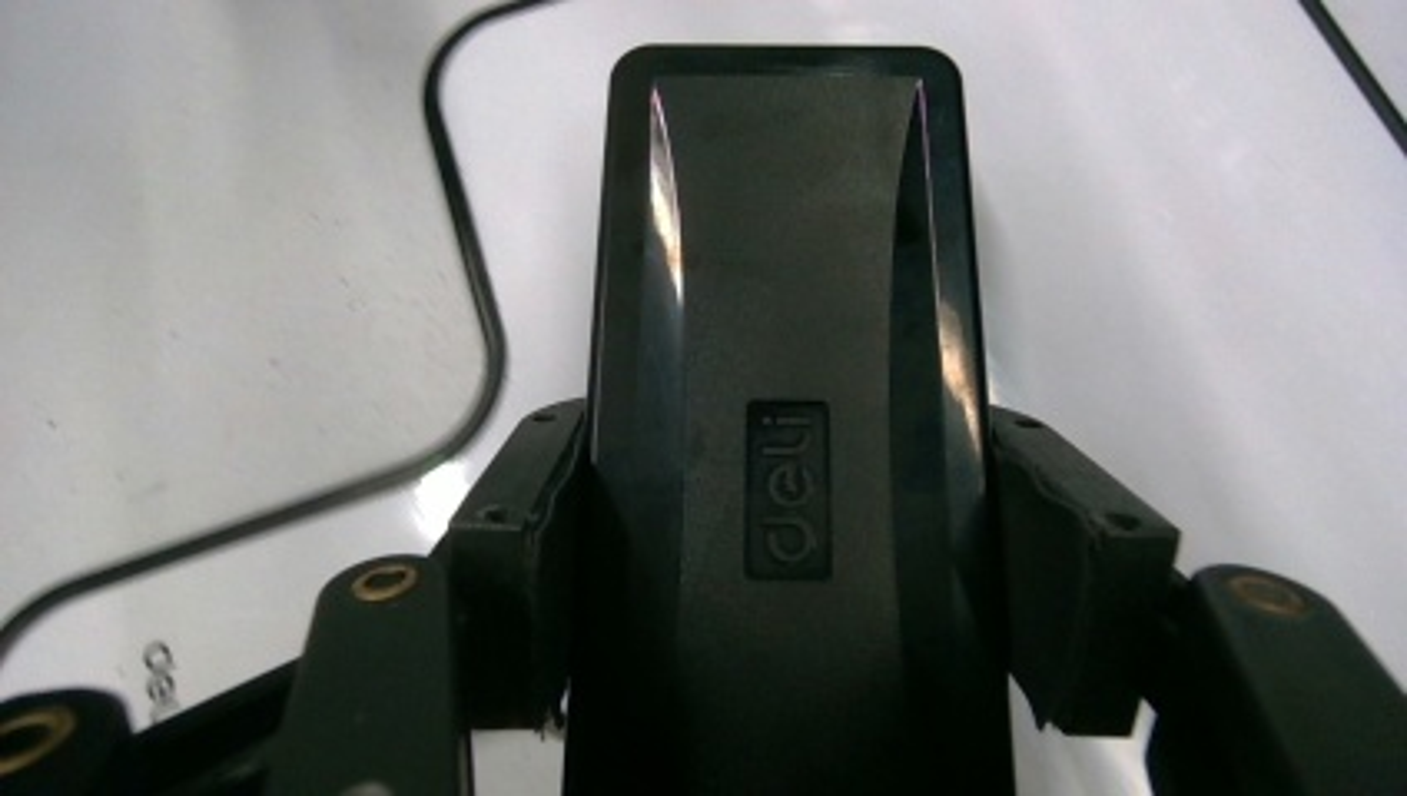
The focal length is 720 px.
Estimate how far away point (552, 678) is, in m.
0.070
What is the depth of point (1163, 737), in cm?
6.1
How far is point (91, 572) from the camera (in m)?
0.117
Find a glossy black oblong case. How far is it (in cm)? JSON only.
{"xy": [788, 638], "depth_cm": 7.2}
